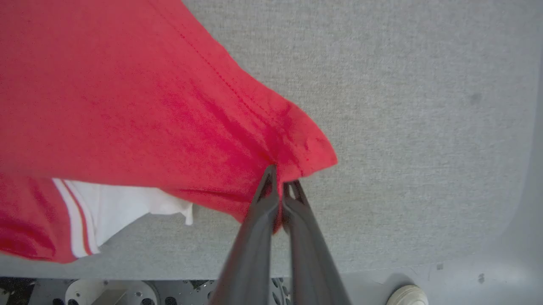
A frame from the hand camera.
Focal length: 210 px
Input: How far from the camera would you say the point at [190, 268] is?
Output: 6.2 inches
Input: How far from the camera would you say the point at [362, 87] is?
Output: 5.7 inches
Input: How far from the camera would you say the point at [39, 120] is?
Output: 5.2 inches
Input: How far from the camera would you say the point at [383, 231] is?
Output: 6.8 inches
